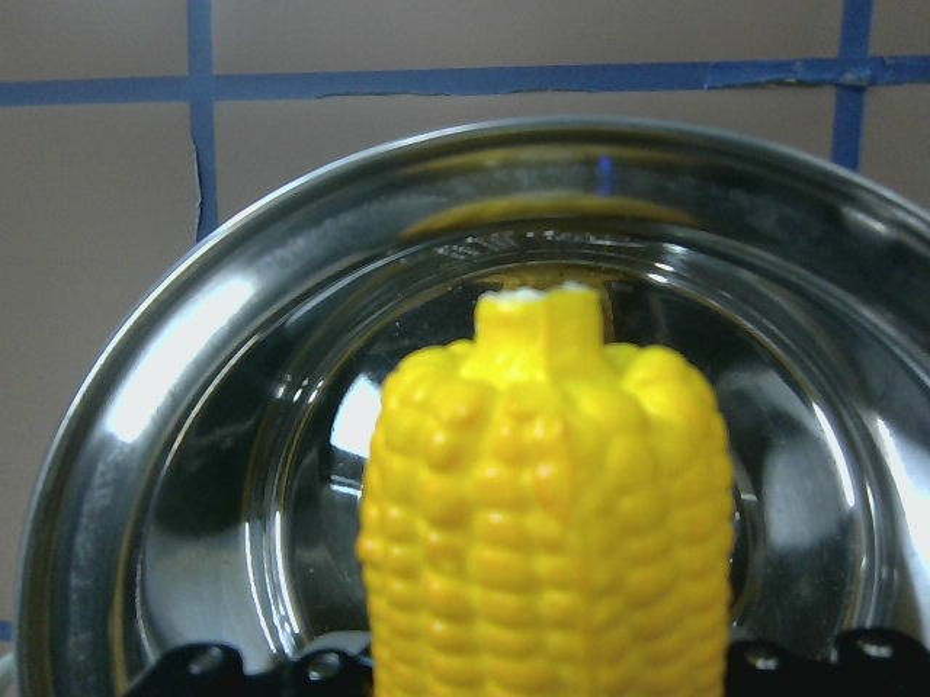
fingertips—the corn at (547, 536) distance?
Options: 0.074 m | 0.107 m
0.074 m
